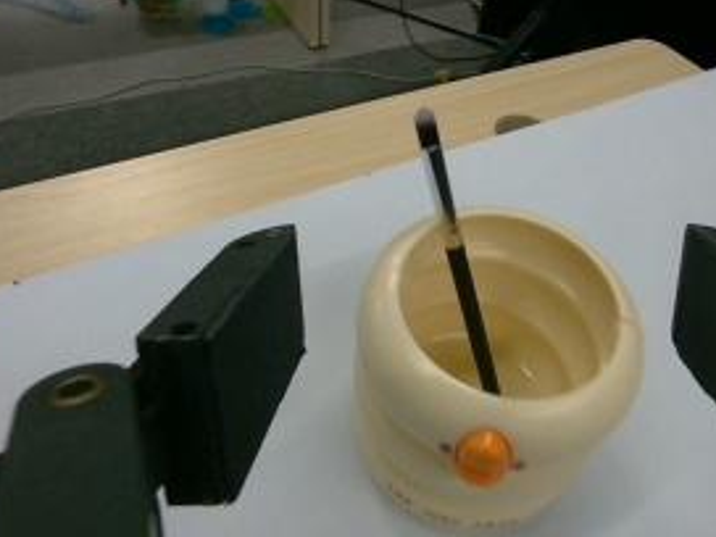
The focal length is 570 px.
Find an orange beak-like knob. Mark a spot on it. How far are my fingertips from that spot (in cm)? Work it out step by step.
Where the fingertips would meet: at (493, 259), depth ≈ 11.4 cm
Orange beak-like knob: at (480, 456), depth ≈ 16.6 cm
Ahead = object depth − fingertip depth = 16.6 − 11.4 = 5.2 cm
Right of the fingertips ≈ 0.1 cm
Down from the fingertips ≈ 6.1 cm
Straight-line distance = √(ahead² + right² + down²) = √(5.2² + 0.1² + 6.1²) = 8.0 cm
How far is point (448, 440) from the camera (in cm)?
17.0
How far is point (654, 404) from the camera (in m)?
0.287
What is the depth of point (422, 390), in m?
0.172
